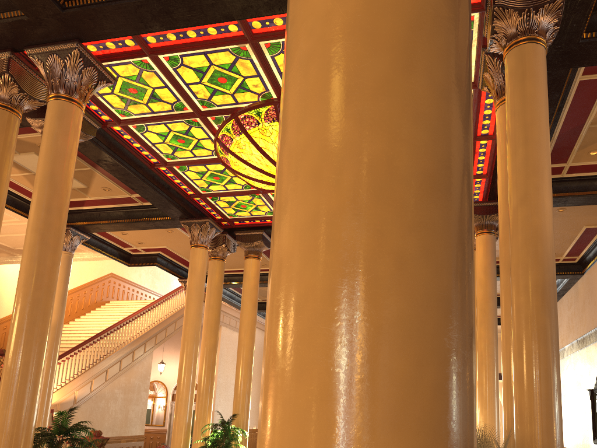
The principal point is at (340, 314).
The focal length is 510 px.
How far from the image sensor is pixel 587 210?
10.0 meters

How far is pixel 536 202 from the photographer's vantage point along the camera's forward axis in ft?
13.5

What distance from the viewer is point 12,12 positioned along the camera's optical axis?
504 centimetres

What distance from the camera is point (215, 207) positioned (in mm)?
10267

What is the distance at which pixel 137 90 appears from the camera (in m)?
6.58

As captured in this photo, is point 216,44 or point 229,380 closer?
point 216,44

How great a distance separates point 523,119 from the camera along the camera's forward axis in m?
4.29

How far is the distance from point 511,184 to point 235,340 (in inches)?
776

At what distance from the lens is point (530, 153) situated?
166 inches

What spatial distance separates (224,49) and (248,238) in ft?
17.0

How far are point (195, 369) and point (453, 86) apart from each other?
955 centimetres

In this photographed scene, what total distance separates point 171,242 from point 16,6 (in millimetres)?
7886

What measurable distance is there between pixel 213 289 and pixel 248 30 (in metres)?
6.16

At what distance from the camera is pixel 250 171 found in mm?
7858

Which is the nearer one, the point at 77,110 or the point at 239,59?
the point at 77,110

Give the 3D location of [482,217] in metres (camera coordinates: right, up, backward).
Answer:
(2.53, 1.72, -8.99)

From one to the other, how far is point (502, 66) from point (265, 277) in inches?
421

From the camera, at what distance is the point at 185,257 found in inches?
543

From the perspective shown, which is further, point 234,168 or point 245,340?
point 245,340

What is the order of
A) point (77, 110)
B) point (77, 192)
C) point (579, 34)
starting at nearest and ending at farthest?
point (579, 34) → point (77, 110) → point (77, 192)

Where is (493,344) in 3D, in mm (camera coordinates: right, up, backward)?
(2645, -511, -8620)

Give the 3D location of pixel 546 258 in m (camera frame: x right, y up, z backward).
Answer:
(1.65, 0.45, -4.03)

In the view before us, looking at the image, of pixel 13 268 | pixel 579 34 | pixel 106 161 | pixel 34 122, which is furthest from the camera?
pixel 13 268
